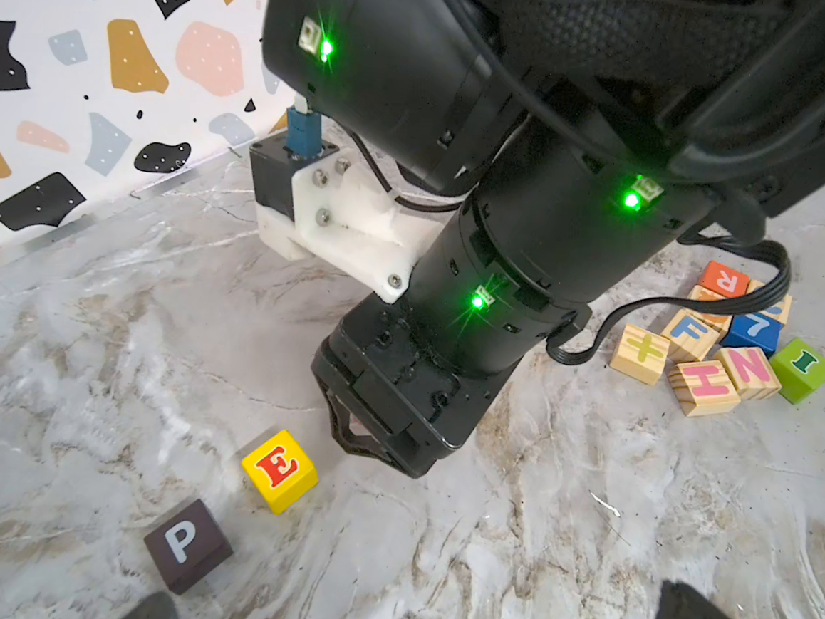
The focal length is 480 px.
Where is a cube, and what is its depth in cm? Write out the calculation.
Pixel: (699, 382)
Endpoints: (677, 399), (727, 376)
Apparent span = √((727 - 677)² + (399 - 376)²) = 55 px
Real span ≈ 3.4 cm
Distance = focal length · real span / apparent span = 480 · 3.4 / 55 = 29.7 cm
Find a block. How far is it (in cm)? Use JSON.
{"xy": [803, 370], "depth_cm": 30.7}
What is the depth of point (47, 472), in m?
0.263
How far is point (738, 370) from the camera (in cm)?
31.0
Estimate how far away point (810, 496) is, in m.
0.280
